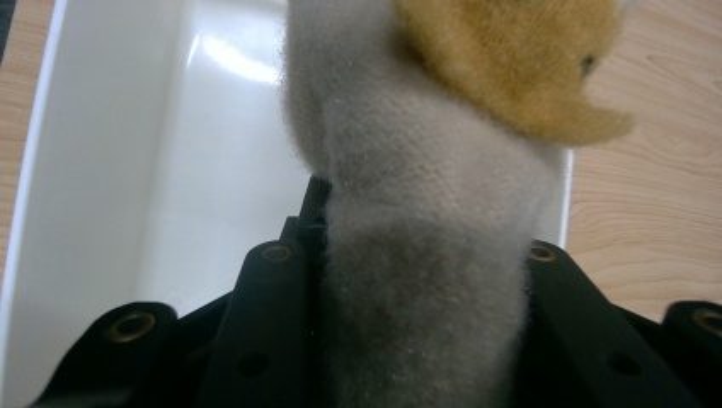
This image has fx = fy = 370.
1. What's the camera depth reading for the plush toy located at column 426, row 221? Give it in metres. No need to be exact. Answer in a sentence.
From the viewpoint of this photo, the plush toy located at column 426, row 221 is 0.06 meters away.
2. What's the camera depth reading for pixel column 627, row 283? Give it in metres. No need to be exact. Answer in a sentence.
From the viewpoint of this photo, pixel column 627, row 283 is 0.30 meters away.
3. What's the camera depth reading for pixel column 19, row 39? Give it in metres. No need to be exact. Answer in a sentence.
From the viewpoint of this photo, pixel column 19, row 39 is 0.20 meters away.
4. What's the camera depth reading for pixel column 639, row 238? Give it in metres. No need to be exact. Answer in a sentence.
From the viewpoint of this photo, pixel column 639, row 238 is 0.30 meters away.
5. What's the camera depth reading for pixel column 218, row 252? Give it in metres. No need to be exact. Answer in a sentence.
From the viewpoint of this photo, pixel column 218, row 252 is 0.22 meters away.
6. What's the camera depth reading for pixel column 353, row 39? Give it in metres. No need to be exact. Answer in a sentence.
From the viewpoint of this photo, pixel column 353, row 39 is 0.07 meters away.
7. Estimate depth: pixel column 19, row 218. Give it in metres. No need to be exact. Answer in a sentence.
From where the picture was taken, pixel column 19, row 218 is about 0.18 meters away.
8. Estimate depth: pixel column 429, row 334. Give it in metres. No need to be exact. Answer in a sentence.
The camera sees pixel column 429, row 334 at a depth of 0.06 meters.
